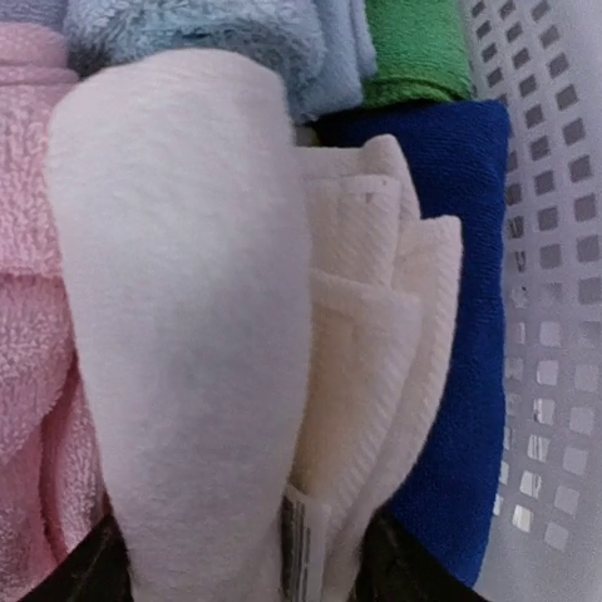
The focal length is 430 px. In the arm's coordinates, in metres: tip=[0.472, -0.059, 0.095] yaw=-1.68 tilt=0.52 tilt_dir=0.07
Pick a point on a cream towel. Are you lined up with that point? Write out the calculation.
Cream towel: pixel (184, 314)
Going straight down, the gripper lands at: (247, 526)
Gap right in the picture ≈ -0.003 m
Gap up in the picture ≈ 0.049 m
Picture right, in the arm's axes = (cos(yaw), sin(yaw)) = (cos(-1.68), sin(-1.68)) = (-0.109, -0.994)
Picture up, in the arm's axes = (-sin(yaw), cos(yaw)) = (0.994, -0.109)
Move = gap right × picture right + gap up × picture up = -0.003 × (-0.109, -0.994) + 0.049 × (0.994, -0.109) = (0.049, -0.002) m
Target = tip + move = (0.472, -0.059) + (0.049, -0.002) = (0.521, -0.061) m
Length of the move = √(0.049² + (-0.002)²) = 0.049 m
Lined up (within 0.02 m)? 0.049 ≥ 0.02, so no
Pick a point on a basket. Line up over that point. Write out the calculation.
Basket: pixel (553, 250)
Going straight down, the gripper lands at: (247, 526)
Gap right in the picture ≈ 0.081 m
Gap up in the picture ≈ 0.065 m
Picture right, in the arm's axes = (cos(yaw), sin(yaw)) = (cos(-1.68), sin(-1.68)) = (-0.109, -0.994)
Picture up, in the arm's axes = (-sin(yaw), cos(yaw)) = (0.994, -0.109)
Move = gap right × picture right + gap up × picture up = 0.081 × (-0.109, -0.994) + 0.065 × (0.994, -0.109) = (0.056, -0.088) m
Target = tip + move = (0.472, -0.059) + (0.056, -0.088) = (0.528, -0.147) m
Length of the move = √(0.056² + (-0.088)²) = 0.104 m
Already lined up (within 0.02 m)? 0.104 ≥ 0.02, so no
